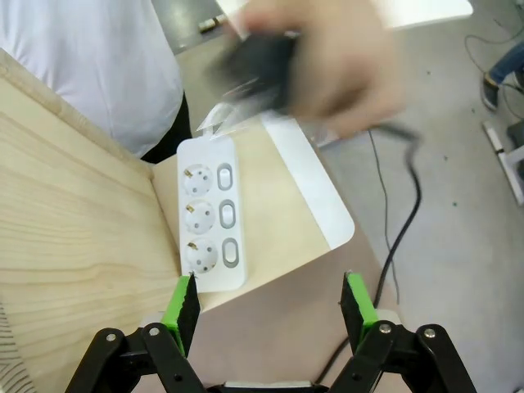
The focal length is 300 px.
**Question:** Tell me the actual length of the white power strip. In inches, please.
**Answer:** ~6.8 in

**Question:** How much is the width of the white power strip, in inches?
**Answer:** ~2.8 in

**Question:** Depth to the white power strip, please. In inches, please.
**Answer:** ~12.7 in

